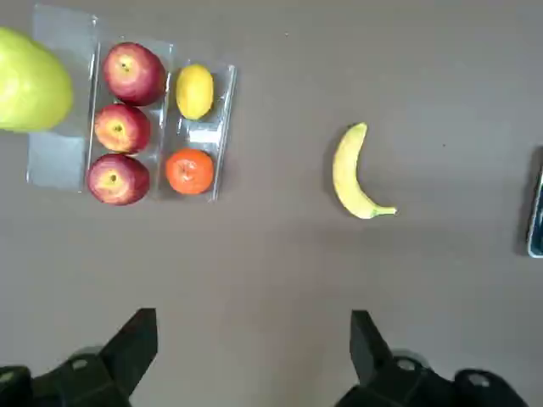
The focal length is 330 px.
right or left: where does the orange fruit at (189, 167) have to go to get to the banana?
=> Right
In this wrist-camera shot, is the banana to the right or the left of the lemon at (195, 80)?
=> Right
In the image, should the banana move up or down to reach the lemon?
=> Up
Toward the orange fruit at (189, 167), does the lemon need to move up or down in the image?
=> Down
